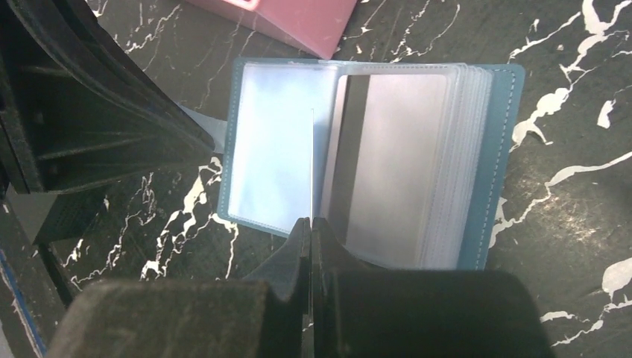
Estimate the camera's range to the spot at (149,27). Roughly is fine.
Around 0.25 m.

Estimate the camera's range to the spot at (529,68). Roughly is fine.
Around 0.14 m.

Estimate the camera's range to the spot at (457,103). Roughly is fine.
Around 0.14 m.

